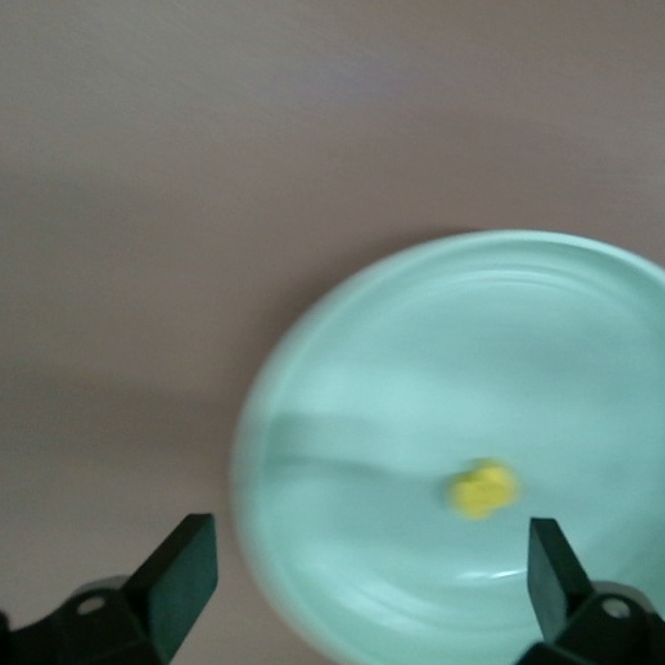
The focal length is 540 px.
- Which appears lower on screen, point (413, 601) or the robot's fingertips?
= point (413, 601)
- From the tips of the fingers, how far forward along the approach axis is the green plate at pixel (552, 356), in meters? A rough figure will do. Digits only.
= 0.06
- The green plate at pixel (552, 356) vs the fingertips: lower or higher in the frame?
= higher
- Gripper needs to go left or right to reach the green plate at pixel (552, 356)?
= right
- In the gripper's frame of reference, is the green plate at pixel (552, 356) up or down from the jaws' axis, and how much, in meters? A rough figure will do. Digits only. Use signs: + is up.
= 0.04
